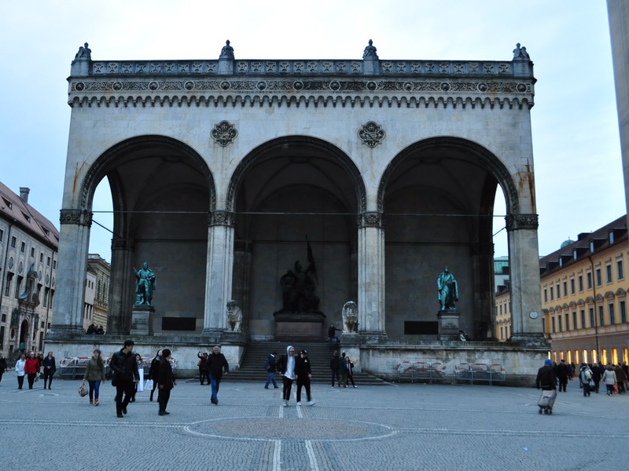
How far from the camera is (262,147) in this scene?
30.8 meters

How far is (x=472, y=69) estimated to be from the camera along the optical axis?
102 feet

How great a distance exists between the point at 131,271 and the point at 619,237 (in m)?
35.1

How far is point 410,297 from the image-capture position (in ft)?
122

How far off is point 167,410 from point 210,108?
773 inches

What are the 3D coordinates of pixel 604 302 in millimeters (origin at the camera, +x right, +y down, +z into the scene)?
(22183, 5146, 48673)

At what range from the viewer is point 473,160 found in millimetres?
31769

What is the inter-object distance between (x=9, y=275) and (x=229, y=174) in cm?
3404

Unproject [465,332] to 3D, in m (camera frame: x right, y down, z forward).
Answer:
(8.62, 5.56, 36.29)

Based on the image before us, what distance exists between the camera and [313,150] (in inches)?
1266

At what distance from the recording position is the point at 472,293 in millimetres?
36925

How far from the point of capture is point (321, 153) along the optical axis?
106 ft

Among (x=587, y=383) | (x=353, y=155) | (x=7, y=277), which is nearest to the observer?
(x=587, y=383)

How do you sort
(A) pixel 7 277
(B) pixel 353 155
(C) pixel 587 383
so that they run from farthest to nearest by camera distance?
(A) pixel 7 277, (B) pixel 353 155, (C) pixel 587 383

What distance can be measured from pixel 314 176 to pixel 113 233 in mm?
12086

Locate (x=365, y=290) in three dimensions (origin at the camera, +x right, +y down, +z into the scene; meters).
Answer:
(2.37, 2.55, 29.56)

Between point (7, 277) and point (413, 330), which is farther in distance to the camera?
point (7, 277)

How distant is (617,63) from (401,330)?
18.9 meters

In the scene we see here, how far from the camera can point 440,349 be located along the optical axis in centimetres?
2832

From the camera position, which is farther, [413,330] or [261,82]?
[413,330]

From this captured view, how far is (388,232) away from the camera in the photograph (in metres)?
38.0

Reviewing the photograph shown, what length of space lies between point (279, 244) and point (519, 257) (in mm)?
14575
